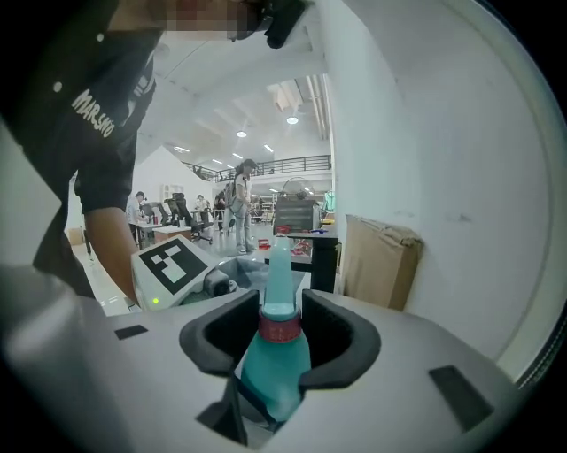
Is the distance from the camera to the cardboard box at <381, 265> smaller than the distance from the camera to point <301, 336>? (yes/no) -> no
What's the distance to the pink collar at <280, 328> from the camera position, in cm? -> 8.2 centimeters
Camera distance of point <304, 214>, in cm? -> 155.5 centimeters
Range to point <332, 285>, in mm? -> 258 millimeters
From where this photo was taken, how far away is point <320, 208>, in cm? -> 157.6 centimeters
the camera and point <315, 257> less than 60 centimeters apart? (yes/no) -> yes
